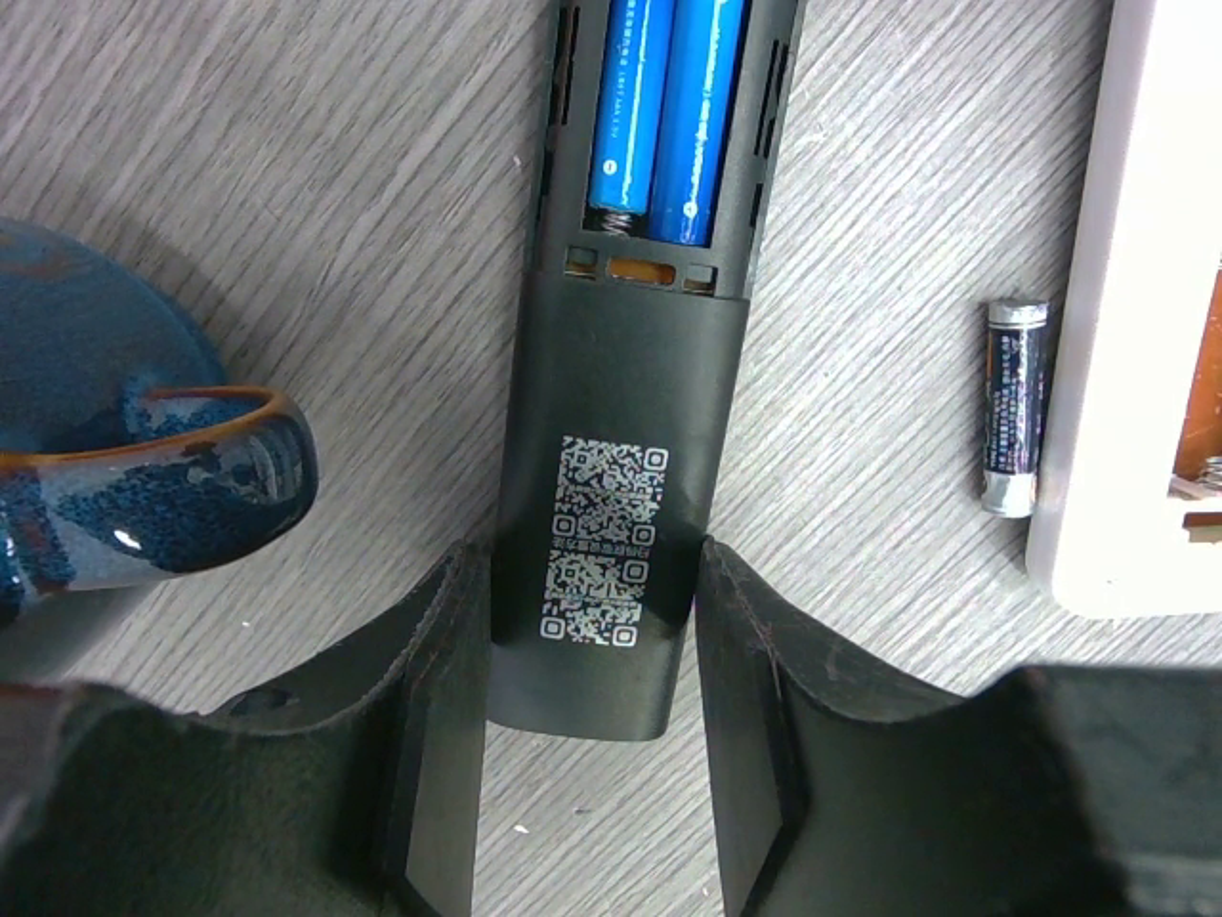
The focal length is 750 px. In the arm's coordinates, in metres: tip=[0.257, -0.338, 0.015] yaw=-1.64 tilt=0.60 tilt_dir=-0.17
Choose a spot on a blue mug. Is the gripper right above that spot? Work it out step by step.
Blue mug: at (146, 469)
Spot straight below the gripper: (595, 554)
Error right in the image ≈ -0.047 m
Error up in the image ≈ 0.039 m
Image right, in the arm's axes = (cos(yaw), sin(yaw)) = (cos(-1.64), sin(-1.64)) = (-0.069, -0.998)
Image up, in the arm's axes = (-sin(yaw), cos(yaw)) = (0.998, -0.069)
Move = error right × image right + error up × image up = -0.047 × (-0.069, -0.998) + 0.039 × (0.998, -0.069) = (0.042, 0.044) m
New position = tip + move = (0.257, -0.338) + (0.042, 0.044) = (0.299, -0.294) m
Length of the move = √(0.042² + 0.044²) = 0.061 m
Lined up (within 0.02 m)? 0.061 ≥ 0.02, so no
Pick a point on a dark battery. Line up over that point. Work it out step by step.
Dark battery: at (1016, 319)
Spot straight below the gripper: (595, 554)
Error right in the image ≈ 0.077 m
Error up in the image ≈ 0.046 m
Image right, in the arm's axes = (cos(yaw), sin(yaw)) = (cos(-1.64), sin(-1.64)) = (-0.069, -0.998)
Image up, in the arm's axes = (-sin(yaw), cos(yaw)) = (0.998, -0.069)
Move = error right × image right + error up × image up = 0.077 × (-0.069, -0.998) + 0.046 × (0.998, -0.069) = (0.041, -0.080) m
New position = tip + move = (0.257, -0.338) + (0.041, -0.080) = (0.298, -0.418) m
Length of the move = √(0.041² + (-0.080)²) = 0.090 m
Lined up to begin with (within 0.02 m)? 0.090 ≥ 0.02, so no
